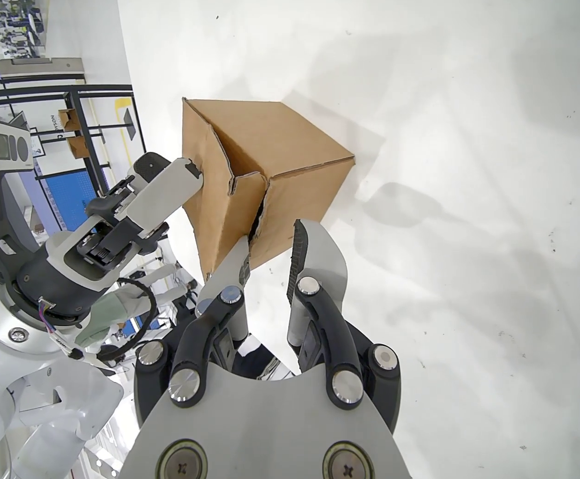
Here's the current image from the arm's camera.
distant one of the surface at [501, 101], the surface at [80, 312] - the surface at [80, 312]
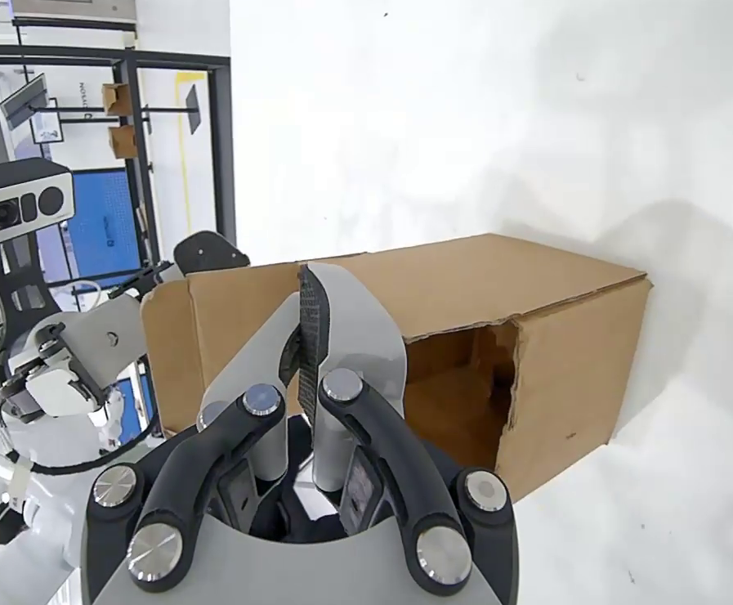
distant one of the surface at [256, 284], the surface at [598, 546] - the surface at [598, 546]
